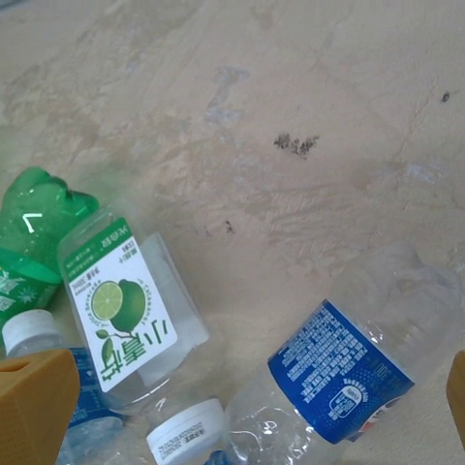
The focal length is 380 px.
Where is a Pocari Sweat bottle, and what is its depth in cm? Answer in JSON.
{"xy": [389, 320], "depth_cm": 15.5}
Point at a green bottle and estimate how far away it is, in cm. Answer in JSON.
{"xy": [6, 276], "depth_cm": 24.7}
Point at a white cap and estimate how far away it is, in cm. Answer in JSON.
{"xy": [32, 324], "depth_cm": 23.7}
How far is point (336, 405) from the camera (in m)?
0.152
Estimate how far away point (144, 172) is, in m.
0.307
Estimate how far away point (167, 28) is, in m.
0.364
